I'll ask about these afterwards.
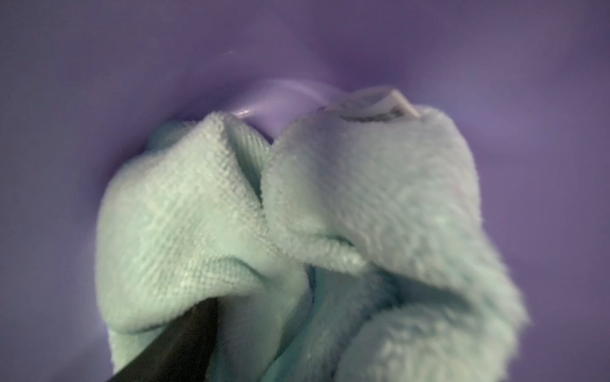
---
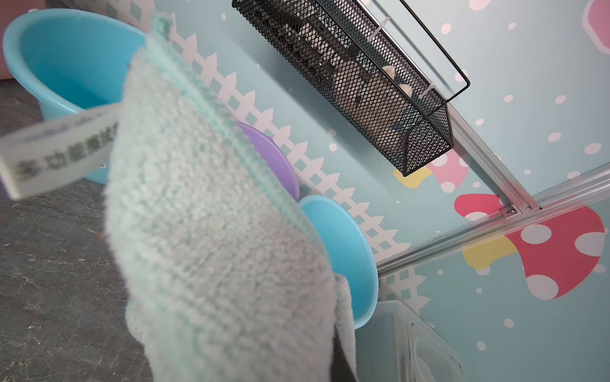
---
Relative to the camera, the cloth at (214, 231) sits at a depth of 0.051 meters.
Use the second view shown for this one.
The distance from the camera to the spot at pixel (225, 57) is 0.553 meters.
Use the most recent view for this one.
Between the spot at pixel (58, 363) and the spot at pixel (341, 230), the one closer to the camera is the spot at pixel (58, 363).
